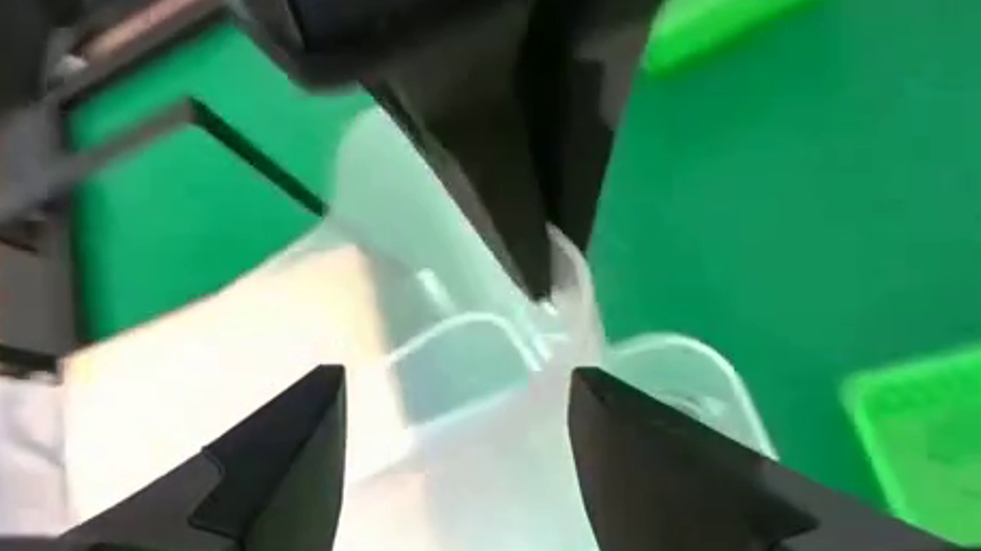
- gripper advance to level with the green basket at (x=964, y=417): 0.142 m.
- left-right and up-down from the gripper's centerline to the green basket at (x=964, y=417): 0.215 m to the right and 0.088 m down.
